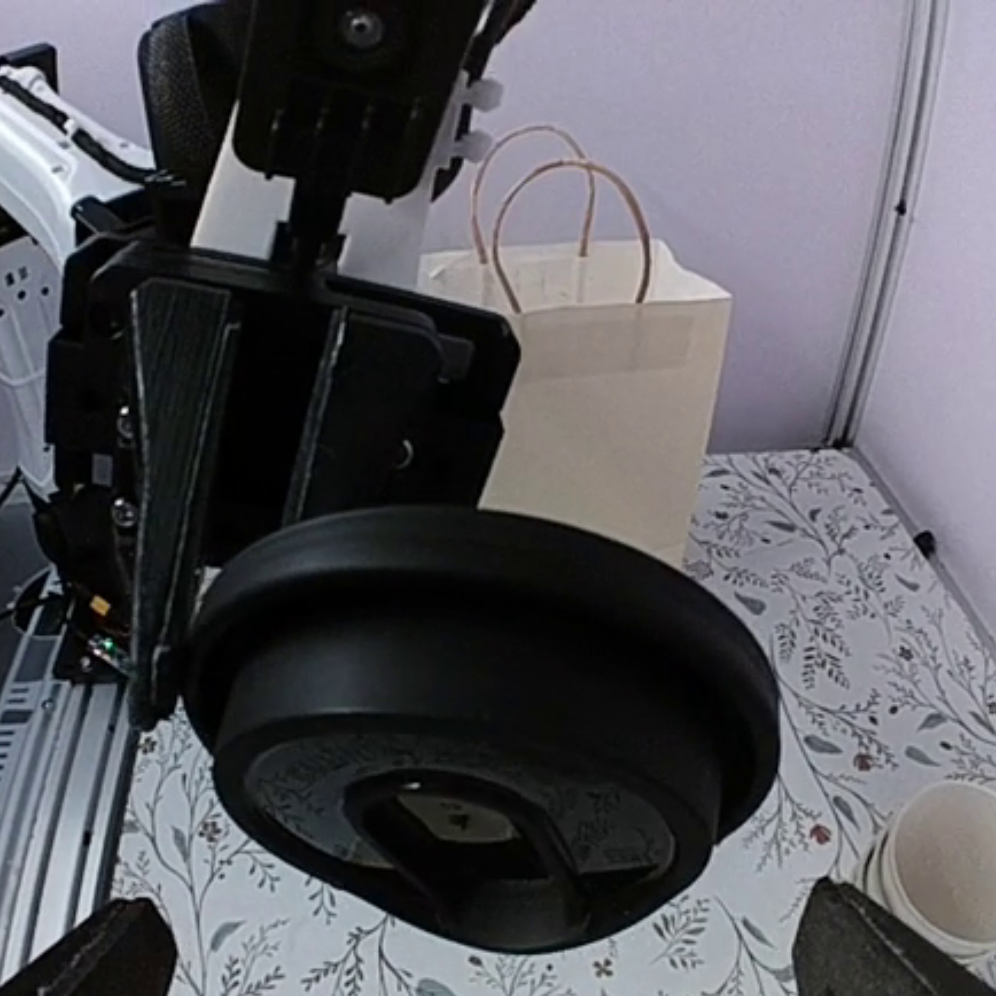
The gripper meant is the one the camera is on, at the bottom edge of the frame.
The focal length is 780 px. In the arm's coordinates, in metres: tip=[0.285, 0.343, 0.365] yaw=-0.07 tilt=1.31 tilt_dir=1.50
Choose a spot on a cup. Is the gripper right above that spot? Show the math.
Cup: at (958, 866)
Going straight down, the gripper lands: below the picture
Offset right in the picture: about 0.247 m
Offset up in the picture: about 0.100 m
Picture right, in the arm's axes = (cos(yaw), sin(yaw)) = (cos(-0.07), sin(-0.07)) = (0.998, -0.070)
Picture up, in the arm's axes = (-sin(yaw), cos(yaw)) = (0.070, 0.998)
Move = offset right * picture right + offset up * picture up = 0.247 * (0.998, -0.070) + 0.100 * (0.070, 0.998) = (0.254, 0.083) m
New position = tip + move = (0.285, 0.343) + (0.254, 0.083) = (0.539, 0.426) m
Distance to move = sqrt(0.254^2 + 0.083^2) = 0.267 m
Lined up (within 0.02 m)? 0.267 >= 0.02, so no
